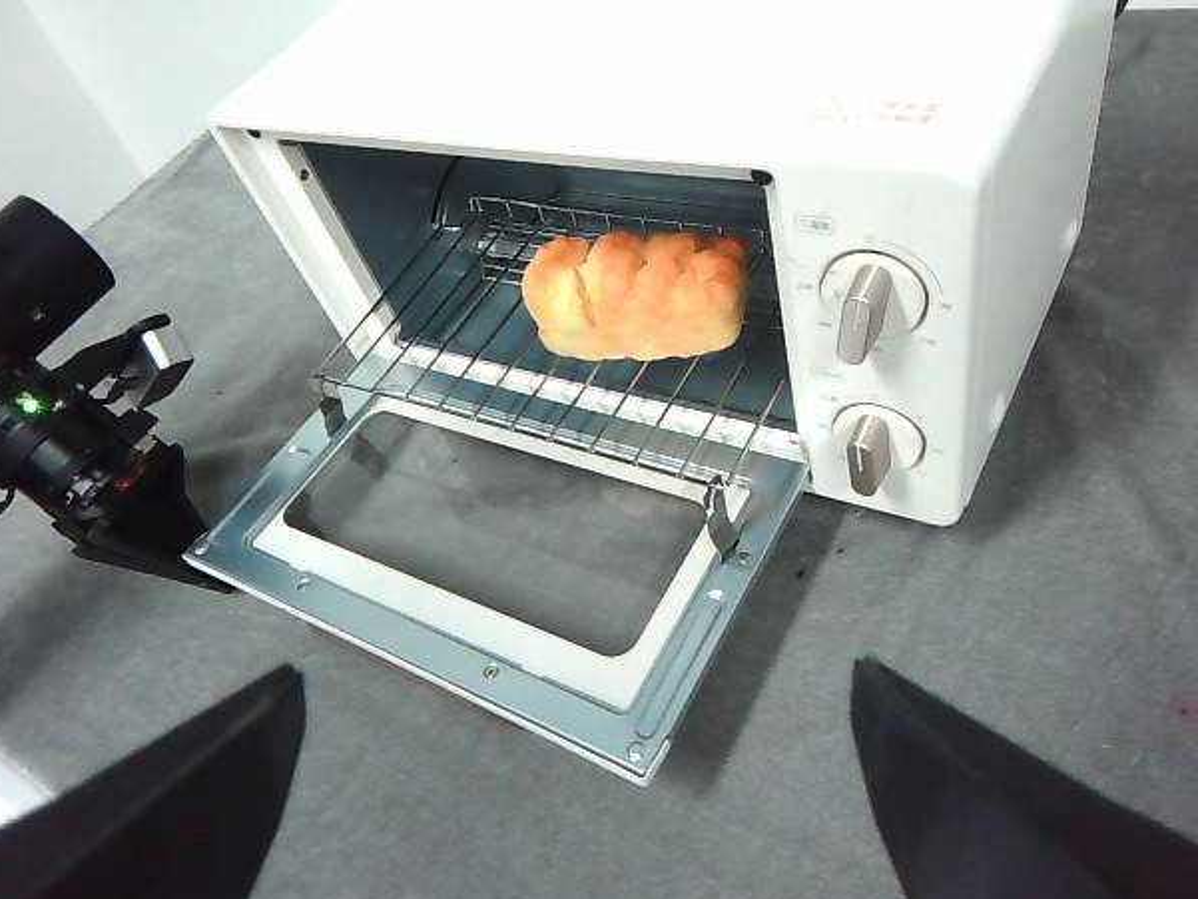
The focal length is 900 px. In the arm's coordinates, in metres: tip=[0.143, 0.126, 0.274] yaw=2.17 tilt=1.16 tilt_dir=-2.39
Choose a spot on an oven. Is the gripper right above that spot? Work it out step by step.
Oven: pixel (730, 80)
Going straight down, the gripper lands: below the image
Gap right in the image ≈ 0.041 m
Gap up in the image ≈ 0.261 m
Image right, in the arm's axes = (cos(yaw), sin(yaw)) = (cos(2.17), sin(2.17)) = (-0.564, 0.826)
Image up, in the arm's axes = (-sin(yaw), cos(yaw)) = (-0.826, -0.564)
Move = gap right × image right + gap up × image up = 0.041 × (-0.564, 0.826) + 0.261 × (-0.826, -0.564) = (-0.239, -0.113) m
New position = tip + move = (0.143, 0.126) + (-0.239, -0.113) = (-0.096, 0.013) m
Distance to move = √((-0.239)² + (-0.113)²) = 0.264 m
Lined up (within 0.02 m)? 0.264 ≥ 0.02, so no
